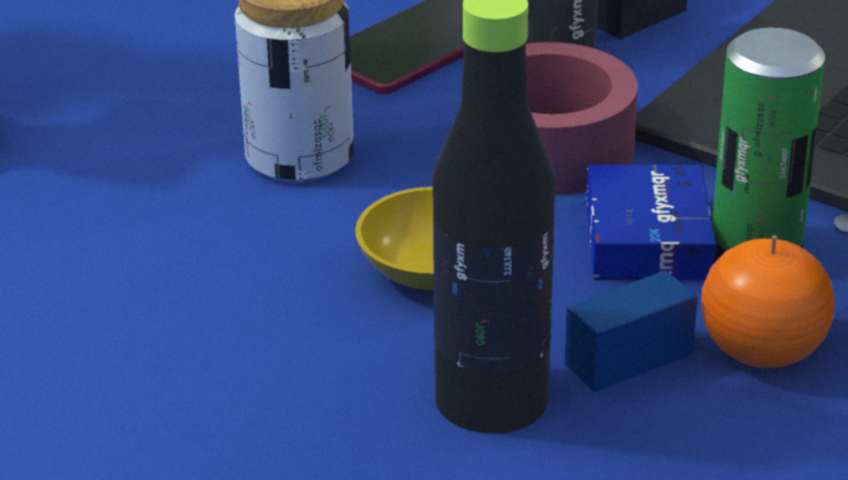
* **the can at (767, 137) depth estimate (inches):** 42.3
* **the box at (649, 222) camera distance (inches):** 44.3
* **the bottle at (493, 235) / the box at (649, 222) distance (inches):** 8.1
* **camera range gap the phone at (407, 46) over the bottle at (493, 235) (inches):** 15.7
* **depth reading for pixel (98, 410) (inches):** 40.6
